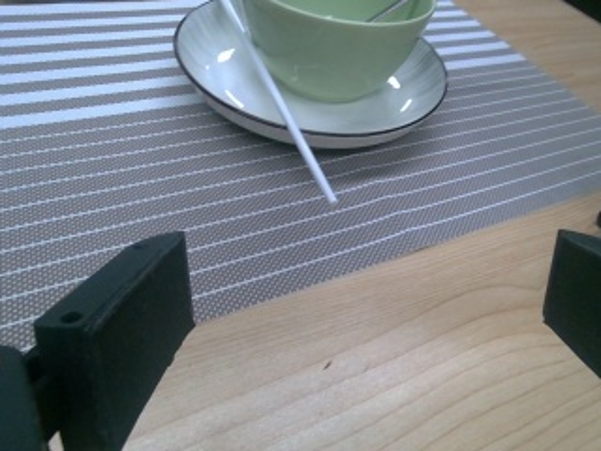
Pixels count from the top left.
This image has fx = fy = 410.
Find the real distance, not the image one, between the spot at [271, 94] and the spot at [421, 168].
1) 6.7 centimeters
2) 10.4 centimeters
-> 2
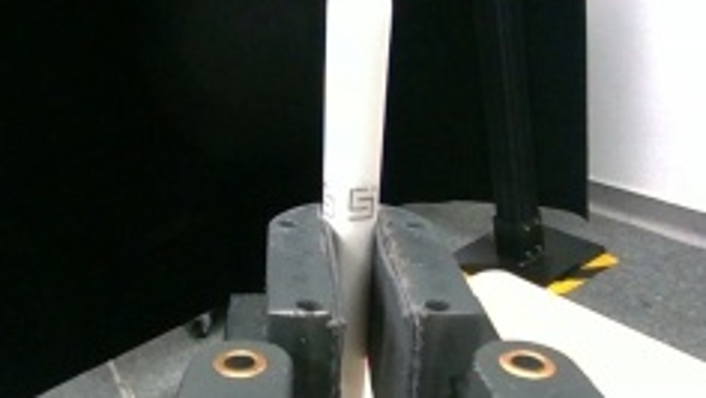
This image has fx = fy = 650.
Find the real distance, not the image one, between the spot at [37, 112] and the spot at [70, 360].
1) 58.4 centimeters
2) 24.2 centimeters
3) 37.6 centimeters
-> 1
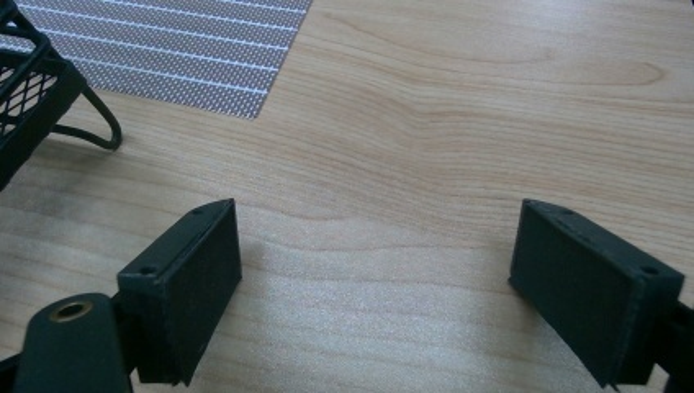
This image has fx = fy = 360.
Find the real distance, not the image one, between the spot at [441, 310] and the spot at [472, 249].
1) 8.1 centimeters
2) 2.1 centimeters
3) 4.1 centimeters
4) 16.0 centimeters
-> 2
